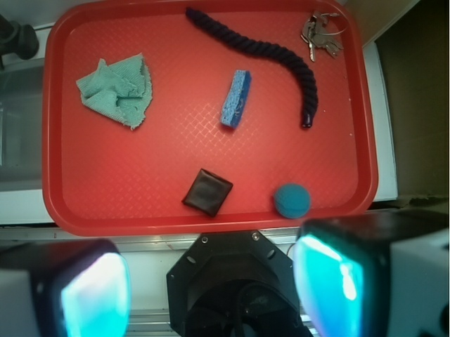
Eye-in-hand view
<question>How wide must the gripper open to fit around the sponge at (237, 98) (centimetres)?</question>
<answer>Approx. 2.2 cm</answer>
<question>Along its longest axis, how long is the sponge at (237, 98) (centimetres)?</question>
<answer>Approx. 6.7 cm</answer>
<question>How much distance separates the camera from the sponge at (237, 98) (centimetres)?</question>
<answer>Approx. 25.8 cm</answer>
